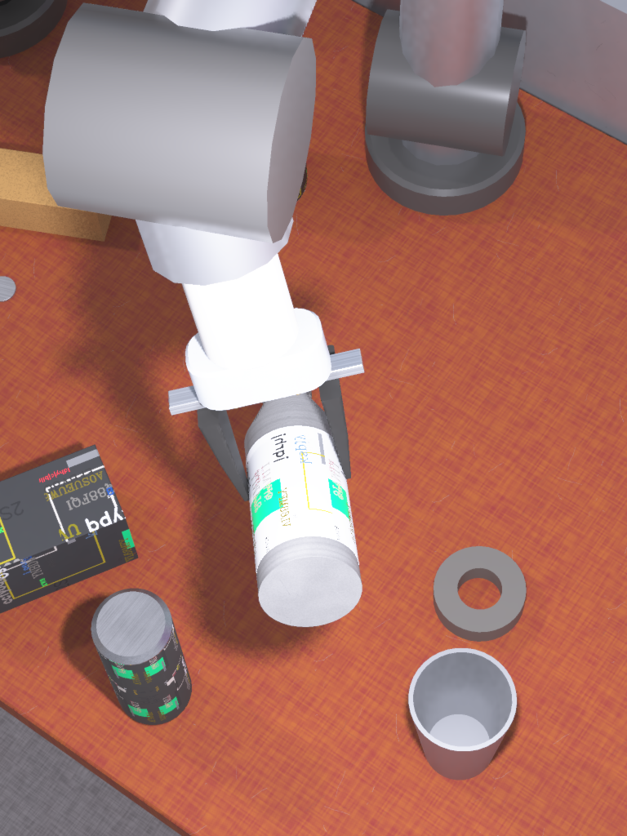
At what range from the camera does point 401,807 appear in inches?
50.66

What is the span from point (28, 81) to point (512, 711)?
711mm

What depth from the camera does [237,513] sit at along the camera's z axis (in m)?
1.39

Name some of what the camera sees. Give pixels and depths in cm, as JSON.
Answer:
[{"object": "can", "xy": [142, 655], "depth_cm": 120.5}]

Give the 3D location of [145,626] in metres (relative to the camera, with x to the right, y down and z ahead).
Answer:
(-0.109, 0.135, 1.213)

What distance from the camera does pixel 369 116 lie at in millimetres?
1433

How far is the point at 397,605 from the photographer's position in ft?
4.45

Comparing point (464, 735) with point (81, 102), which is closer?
point (81, 102)

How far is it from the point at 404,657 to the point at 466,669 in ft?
0.30

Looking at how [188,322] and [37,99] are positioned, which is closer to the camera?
[188,322]

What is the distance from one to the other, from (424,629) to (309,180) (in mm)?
400

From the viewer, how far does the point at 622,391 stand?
142.6cm

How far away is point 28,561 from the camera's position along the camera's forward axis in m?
1.31

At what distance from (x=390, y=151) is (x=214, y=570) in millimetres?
372

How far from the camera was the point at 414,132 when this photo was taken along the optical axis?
143.7 cm

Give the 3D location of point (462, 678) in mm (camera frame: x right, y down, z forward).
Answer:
(101, 175, 1262)

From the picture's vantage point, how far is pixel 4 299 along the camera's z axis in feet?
4.88

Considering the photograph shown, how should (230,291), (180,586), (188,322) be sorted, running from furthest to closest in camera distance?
(188,322)
(180,586)
(230,291)
